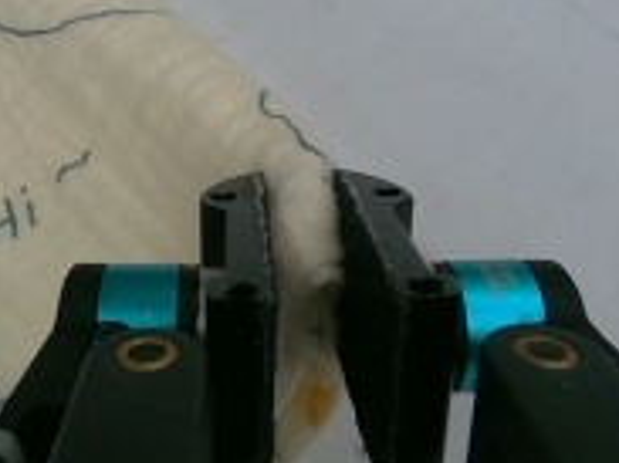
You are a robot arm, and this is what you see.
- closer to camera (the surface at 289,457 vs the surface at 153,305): the surface at 153,305
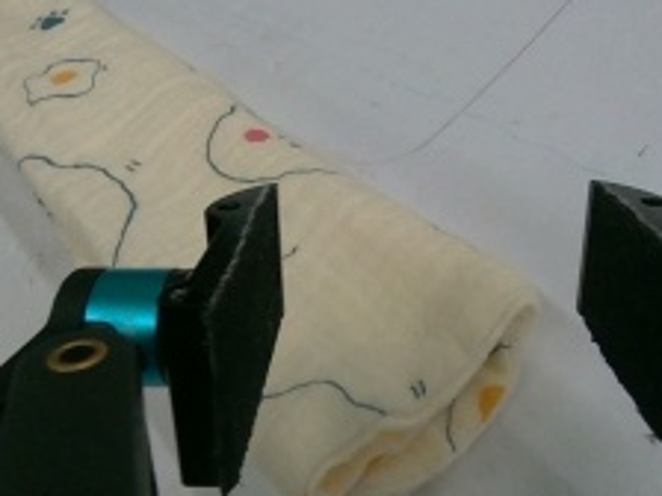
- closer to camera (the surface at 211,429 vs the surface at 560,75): the surface at 211,429
